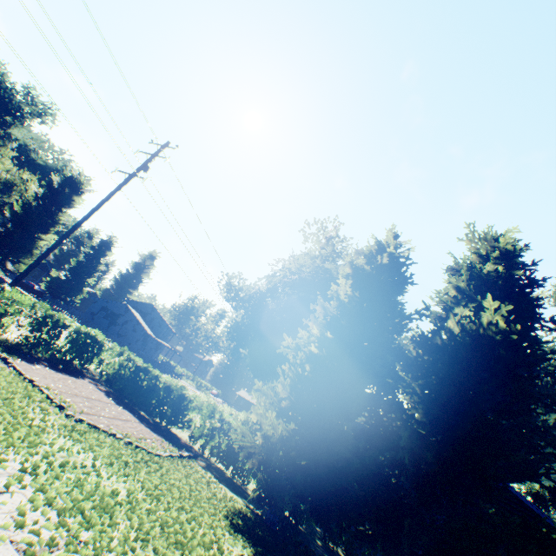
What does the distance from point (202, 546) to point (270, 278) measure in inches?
846

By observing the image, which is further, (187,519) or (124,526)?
(187,519)

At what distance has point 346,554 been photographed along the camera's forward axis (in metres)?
9.55

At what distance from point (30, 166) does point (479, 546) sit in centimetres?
8714

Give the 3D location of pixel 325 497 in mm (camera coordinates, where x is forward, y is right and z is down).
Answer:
(7918, 1349, 6248)

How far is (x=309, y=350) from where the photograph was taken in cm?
1055

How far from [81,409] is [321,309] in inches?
350

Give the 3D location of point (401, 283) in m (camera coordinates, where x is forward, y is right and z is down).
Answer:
(11.66, 5.19, 0.24)

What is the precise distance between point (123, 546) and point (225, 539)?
9.73 feet

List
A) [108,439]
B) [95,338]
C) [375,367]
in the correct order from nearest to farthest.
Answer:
[108,439] < [375,367] < [95,338]

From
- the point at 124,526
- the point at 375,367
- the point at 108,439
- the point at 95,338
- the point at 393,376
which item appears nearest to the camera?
the point at 124,526

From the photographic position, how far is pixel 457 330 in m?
9.97

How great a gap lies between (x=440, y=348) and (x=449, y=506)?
14.4ft

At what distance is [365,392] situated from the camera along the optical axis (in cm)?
1062

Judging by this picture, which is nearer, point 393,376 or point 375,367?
point 375,367

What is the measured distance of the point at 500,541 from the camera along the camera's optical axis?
616 centimetres

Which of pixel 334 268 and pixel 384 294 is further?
pixel 334 268

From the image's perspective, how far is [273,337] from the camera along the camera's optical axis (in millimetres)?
26203

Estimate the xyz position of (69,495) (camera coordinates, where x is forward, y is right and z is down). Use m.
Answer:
(4.60, -3.46, 3.60)

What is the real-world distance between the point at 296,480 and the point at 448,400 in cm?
526

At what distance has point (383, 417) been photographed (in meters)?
9.60

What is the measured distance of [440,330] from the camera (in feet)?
32.7

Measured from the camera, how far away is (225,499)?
825cm
